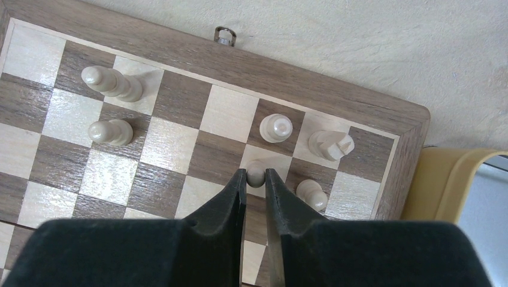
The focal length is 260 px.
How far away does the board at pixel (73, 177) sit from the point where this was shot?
0.160 meters.
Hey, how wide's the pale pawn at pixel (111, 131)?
0.013 meters.
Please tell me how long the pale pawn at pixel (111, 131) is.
0.026 meters.
